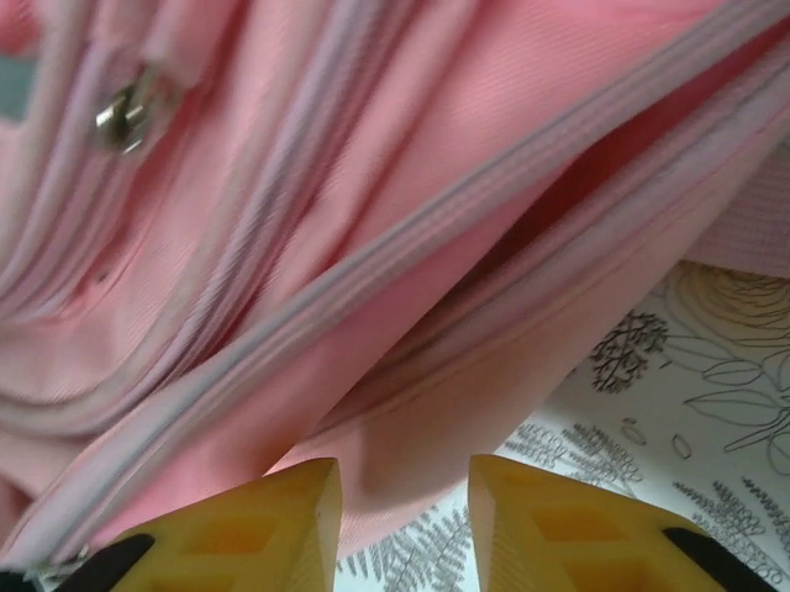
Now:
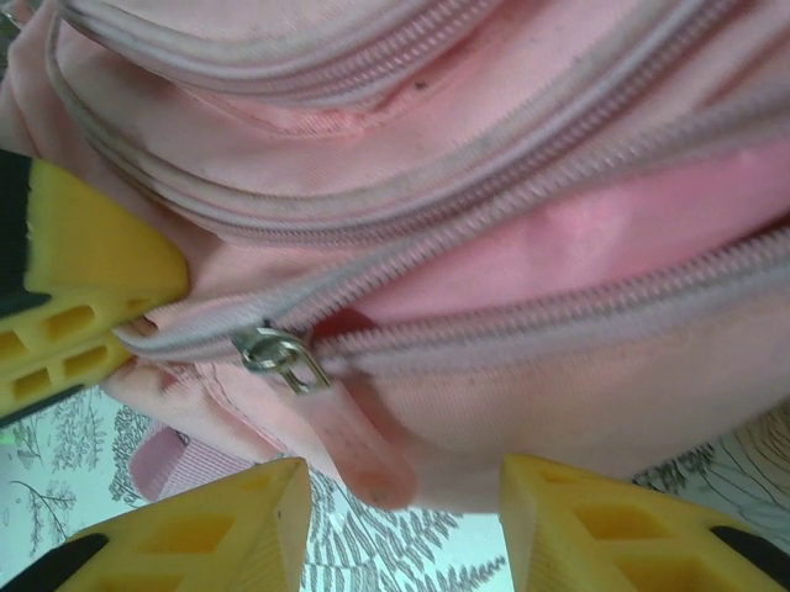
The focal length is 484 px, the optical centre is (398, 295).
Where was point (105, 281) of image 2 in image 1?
out of view
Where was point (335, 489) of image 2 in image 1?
hidden
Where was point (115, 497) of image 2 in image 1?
hidden
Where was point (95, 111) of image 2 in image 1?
out of view
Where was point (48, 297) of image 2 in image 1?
out of view
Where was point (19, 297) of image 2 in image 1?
out of view
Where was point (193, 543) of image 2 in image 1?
on the gripper
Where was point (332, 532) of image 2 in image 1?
hidden
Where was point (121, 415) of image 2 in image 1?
hidden
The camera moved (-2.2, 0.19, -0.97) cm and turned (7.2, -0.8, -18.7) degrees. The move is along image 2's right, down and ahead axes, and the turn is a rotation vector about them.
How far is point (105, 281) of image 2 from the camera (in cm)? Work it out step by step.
Match in image 1: out of view, so can't triangulate
Estimated depth ≈ 10.1 cm
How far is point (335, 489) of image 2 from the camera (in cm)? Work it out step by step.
Match in image 1: hidden, so can't triangulate
Estimated depth ≈ 16.7 cm
